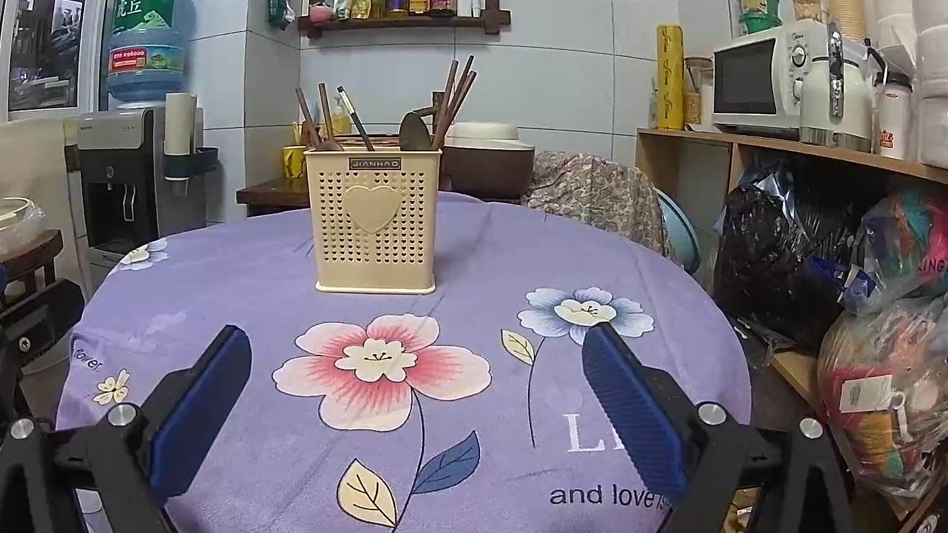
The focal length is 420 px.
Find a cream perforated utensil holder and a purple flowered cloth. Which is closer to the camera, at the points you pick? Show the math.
Cream perforated utensil holder: at (372, 201), depth ≈ 42.6 cm
Purple flowered cloth: at (417, 474), depth ≈ 19.7 cm
Compare the depths: 19.7 < 42.6
Closer: purple flowered cloth
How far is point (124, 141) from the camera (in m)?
0.904
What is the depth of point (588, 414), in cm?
24.1
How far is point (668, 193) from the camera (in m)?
1.387
